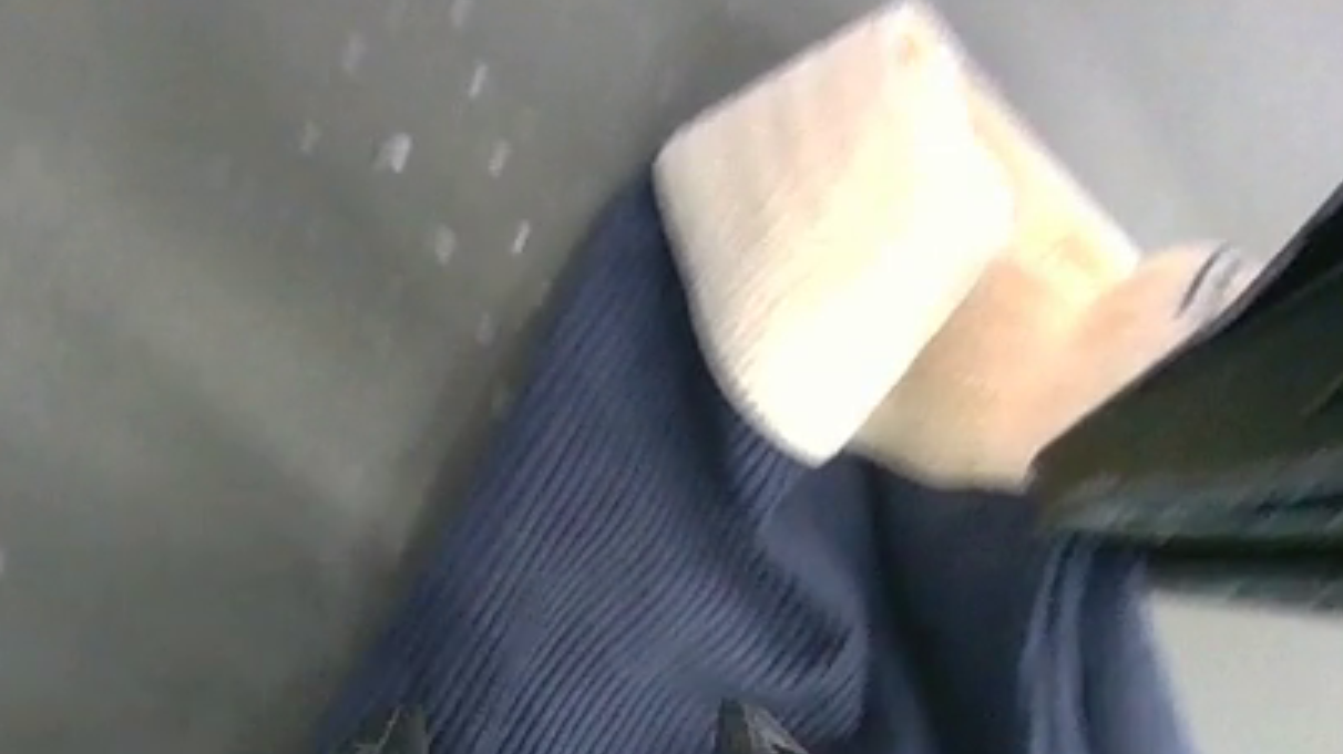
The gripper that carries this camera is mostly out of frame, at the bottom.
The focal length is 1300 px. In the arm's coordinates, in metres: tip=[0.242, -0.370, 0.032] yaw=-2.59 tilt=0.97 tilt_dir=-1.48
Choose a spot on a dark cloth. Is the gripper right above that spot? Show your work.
Dark cloth: at (643, 569)
Going straight down, the gripper lands at: (513, 727)
Gap right in the picture: about 0.020 m
Gap up in the picture: about 0.018 m
Picture right, in the arm's axes = (cos(yaw), sin(yaw)) = (cos(-2.59), sin(-2.59)) = (-0.852, -0.524)
Picture up, in the arm's axes = (-sin(yaw), cos(yaw)) = (0.524, -0.852)
Move = gap right * picture right + gap up * picture up = 0.020 * (-0.852, -0.524) + 0.018 * (0.524, -0.852) = (-0.008, -0.026) m
Goal = tip + move = (0.242, -0.370) + (-0.008, -0.026) = (0.234, -0.396) m
Distance to move = sqrt((-0.008)^2 + (-0.026)^2) = 0.027 m
Lined up (within 0.02 m)? 0.027 >= 0.02, so no
